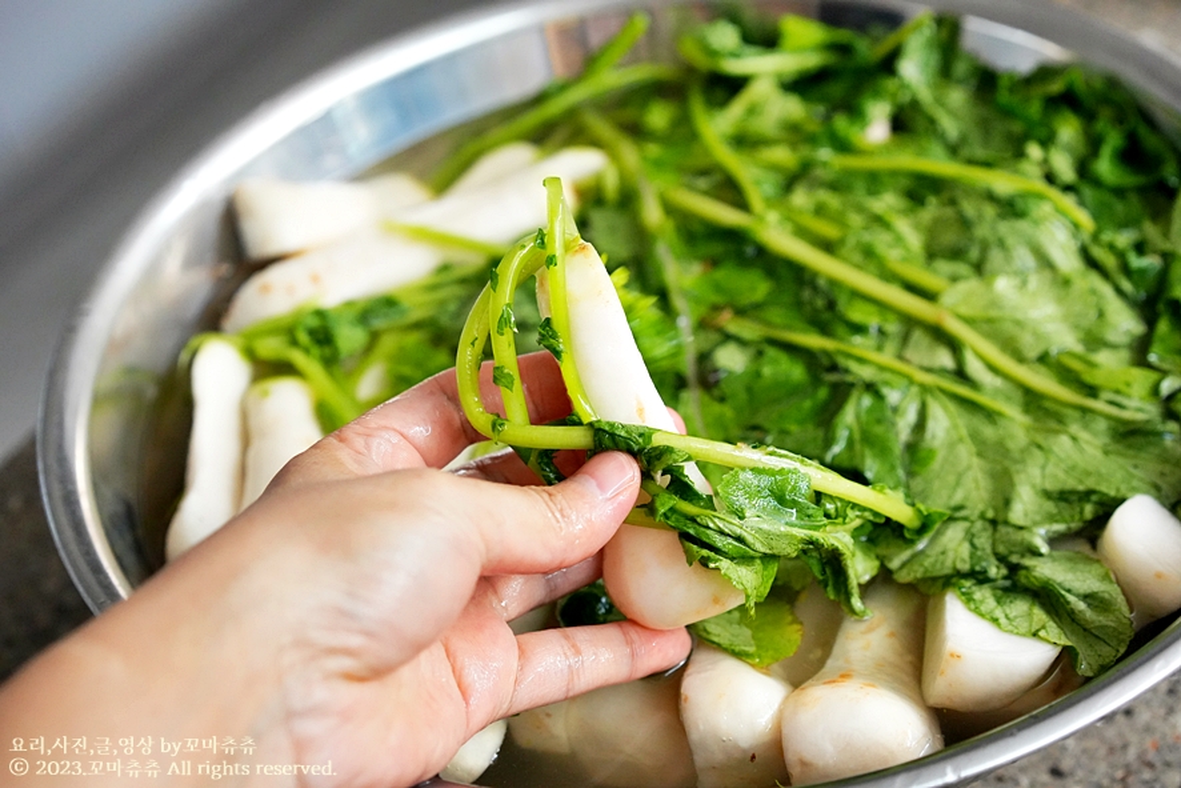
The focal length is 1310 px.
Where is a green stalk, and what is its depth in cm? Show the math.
Position in the image: (888, 296)
Edge pixels: (676, 188), (1136, 420)
Apparent size = √((1136 - 676)² + (420 - 188)²) = 515 px
True size ≈ 18.3 cm
Distance from the camera = focal length × true size / apparent size = 1310 × 18.3 / 515 = 46.5 cm
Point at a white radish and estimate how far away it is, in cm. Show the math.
Position in the image: (633, 400)
Edge pixels: (577, 248), (679, 624)
Apparent size = √((679 - 577)² + (624 - 248)²) = 390 px
True size ≈ 10.4 cm
Distance from the camera = focal length × true size / apparent size = 1310 × 10.4 / 390 = 34.9 cm
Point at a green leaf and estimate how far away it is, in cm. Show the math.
Position in the image: (1047, 312)
Edge pixels: (940, 302), (1143, 323)
Apparent size = √((1143 - 940)² + (323 - 302)²) = 204 px
True size ≈ 7.0 cm
Distance from the camera = focal length × true size / apparent size = 1310 × 7.0 / 204 = 45.0 cm
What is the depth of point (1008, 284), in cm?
45.5
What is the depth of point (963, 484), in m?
0.416
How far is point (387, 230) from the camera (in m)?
0.533
